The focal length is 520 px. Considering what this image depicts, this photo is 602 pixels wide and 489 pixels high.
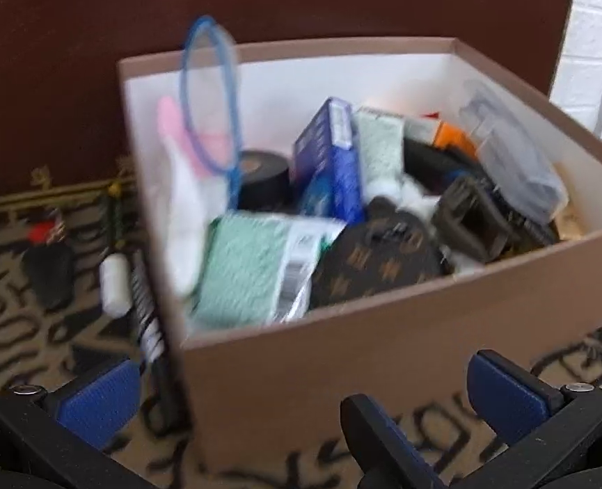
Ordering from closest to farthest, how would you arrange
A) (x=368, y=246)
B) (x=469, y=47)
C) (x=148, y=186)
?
(x=148, y=186)
(x=368, y=246)
(x=469, y=47)

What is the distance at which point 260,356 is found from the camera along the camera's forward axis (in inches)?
7.35

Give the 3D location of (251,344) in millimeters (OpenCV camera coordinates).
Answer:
(-17, 35, 180)

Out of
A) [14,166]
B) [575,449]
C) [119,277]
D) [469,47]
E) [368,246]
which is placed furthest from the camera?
[469,47]

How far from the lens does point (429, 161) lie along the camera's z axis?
340 mm

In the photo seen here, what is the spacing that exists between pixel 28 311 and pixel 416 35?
389 mm

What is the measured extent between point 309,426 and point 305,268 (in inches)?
3.09

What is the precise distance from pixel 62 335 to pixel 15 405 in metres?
0.241

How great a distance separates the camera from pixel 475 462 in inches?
10.25

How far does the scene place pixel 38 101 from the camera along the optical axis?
0.350 meters

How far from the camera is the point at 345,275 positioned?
0.811 ft

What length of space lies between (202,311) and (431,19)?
0.347m

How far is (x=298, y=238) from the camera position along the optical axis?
9.96 inches

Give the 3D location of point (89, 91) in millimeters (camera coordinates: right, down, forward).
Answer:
(-161, -116, 361)

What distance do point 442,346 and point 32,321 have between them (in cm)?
25.3

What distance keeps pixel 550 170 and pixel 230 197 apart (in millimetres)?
201

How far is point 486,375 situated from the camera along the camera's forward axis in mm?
123

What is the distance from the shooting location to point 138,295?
32.2 cm

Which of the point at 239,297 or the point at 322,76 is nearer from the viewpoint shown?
the point at 239,297

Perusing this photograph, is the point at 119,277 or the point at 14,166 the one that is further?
the point at 14,166

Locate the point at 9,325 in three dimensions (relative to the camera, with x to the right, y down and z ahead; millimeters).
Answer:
(-192, 54, 302)

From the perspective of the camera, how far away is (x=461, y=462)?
0.856ft
